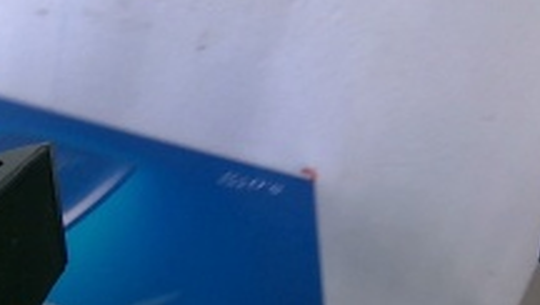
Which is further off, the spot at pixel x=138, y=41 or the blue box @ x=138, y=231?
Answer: The spot at pixel x=138, y=41.
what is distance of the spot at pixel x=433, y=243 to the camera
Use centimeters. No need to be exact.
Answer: Around 32 cm.
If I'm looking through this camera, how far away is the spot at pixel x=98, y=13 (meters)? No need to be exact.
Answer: Around 0.28 m.
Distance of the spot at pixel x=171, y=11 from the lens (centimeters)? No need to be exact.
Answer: Around 28 cm.
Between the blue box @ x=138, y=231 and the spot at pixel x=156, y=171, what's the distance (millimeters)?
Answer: Around 59 mm.
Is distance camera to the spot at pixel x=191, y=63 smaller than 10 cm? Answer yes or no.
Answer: No.
